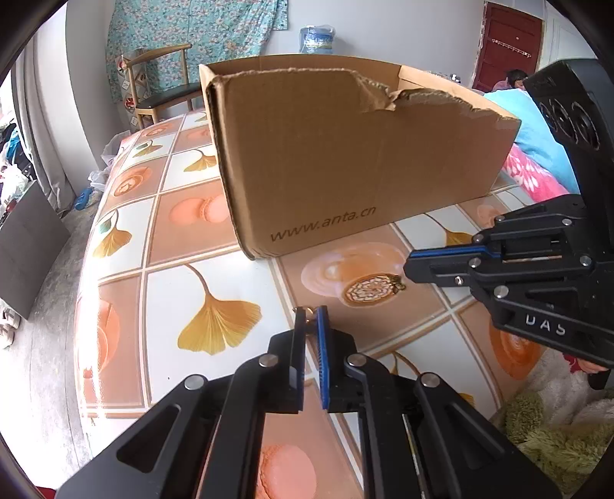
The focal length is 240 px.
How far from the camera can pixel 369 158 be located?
0.389 feet

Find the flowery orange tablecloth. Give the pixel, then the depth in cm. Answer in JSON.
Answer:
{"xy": [184, 238], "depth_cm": 16.2}

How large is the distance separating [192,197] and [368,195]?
154 mm

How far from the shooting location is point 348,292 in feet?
0.46

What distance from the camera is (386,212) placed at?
165mm

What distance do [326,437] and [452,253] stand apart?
0.11 m

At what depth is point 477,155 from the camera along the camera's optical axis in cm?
15.5

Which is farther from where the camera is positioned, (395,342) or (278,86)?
(395,342)

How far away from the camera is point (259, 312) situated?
130 millimetres

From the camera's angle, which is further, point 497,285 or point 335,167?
point 335,167

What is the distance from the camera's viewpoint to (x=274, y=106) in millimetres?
77

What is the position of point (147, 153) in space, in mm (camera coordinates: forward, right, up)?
(258, -231, 151)

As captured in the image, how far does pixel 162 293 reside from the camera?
0.435 feet

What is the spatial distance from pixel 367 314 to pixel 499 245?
0.09m

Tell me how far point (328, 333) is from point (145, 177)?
0.26m

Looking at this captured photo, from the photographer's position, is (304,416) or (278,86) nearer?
(278,86)

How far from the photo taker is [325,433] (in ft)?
0.30

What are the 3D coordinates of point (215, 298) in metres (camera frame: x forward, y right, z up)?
(0.134, -0.056, -0.024)

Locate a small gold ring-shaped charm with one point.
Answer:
(309, 312)
